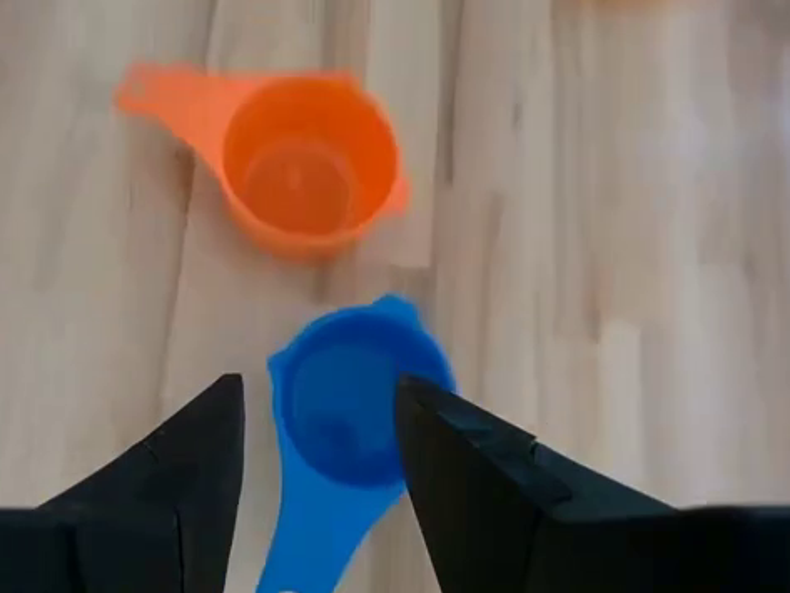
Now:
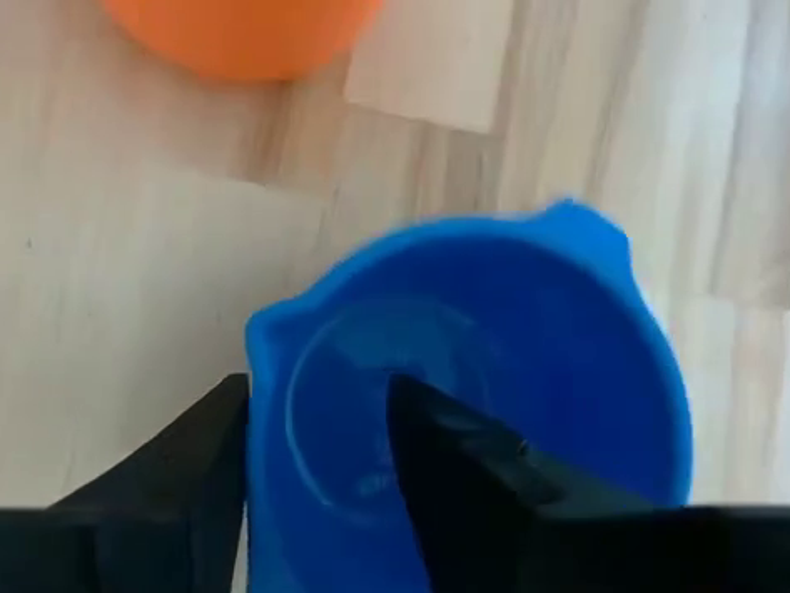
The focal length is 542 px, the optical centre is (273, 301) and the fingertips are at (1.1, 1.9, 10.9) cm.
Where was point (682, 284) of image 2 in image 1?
[539, 331]
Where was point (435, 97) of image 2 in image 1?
[399, 254]
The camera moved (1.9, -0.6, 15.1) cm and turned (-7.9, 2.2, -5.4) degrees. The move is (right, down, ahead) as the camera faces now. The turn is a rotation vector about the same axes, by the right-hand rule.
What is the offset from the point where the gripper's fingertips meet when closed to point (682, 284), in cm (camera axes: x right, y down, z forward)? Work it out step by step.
In image 1: (539, 331)
Lens distortion: small
With the camera's turn undone = (539, 331) rotated by (7.9, -2.2, 5.4) degrees = (513, 280)
Disparity in x = 513 − 682 = -169 px
Pixels from centre = 513 − 273 = 240 px
Depth = (focal length × move right − pixels from centre × move ahead) ÷ disparity = (542 × 1.9 − 240 × 15.1) ÷ (-169) = (1029.8 − 3624) ÷ (-169) = -2594.2 ÷ (-169) = 15.4 cm
Right of the camera ≈ 11.8 cm
Down from the camera ≈ -0.5 cm
From the fingertips = (right, down, depth) − fingertips = (11.8, -0.5, 15.4) − (1.1, 1.9, 10.9) = (10.7, -2.4, 4.5) cm
Between the fingers? no
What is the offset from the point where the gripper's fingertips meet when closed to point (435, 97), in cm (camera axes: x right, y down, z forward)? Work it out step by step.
In image 1: (399, 254)
Lens distortion: small
With the camera's turn undone = (399, 254) rotated by (7.9, -2.2, 5.4) degrees = (387, 190)
Disparity in y = 190 − 97 = 93 px
Pixels from centre = 190 − 301 = -111 px
Depth = (focal length × move down − pixels from centre × move ahead) ÷ disparity = (542 × (-0.6) − (-111) × 15.1) ÷ 93 = (-325.2 − (-1676.1)) ÷ 93 = 1350.9 ÷ 93 = 14.5 cm
Right of the camera = (x − centre x) × depth ÷ focal length = (435 − 273) × 14.5 ÷ 542 = 4.3 cm
Down from the camera = (y − centre y) × depth ÷ focal length = (97 − 301) × 14.5 ÷ 542 = -5.5 cm
From the fingertips = (right, down, depth) − fingertips = (4.3, -5.5, 14.5) − (1.1, 1.9, 10.9) = (3.2, -7.4, 3.6) cm
Between the fingers? no
